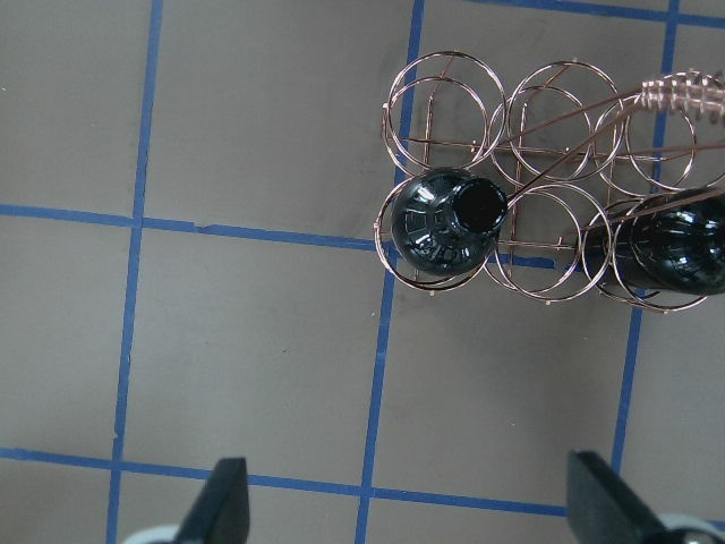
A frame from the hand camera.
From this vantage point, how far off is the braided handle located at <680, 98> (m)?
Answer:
0.178 m
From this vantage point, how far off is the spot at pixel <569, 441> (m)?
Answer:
0.505 m
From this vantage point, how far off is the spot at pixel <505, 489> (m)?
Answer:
0.508 m
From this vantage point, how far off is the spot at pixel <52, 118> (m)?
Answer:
0.493 m
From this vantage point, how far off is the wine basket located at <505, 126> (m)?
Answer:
0.453 m
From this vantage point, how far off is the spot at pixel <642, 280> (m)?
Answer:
0.381 m
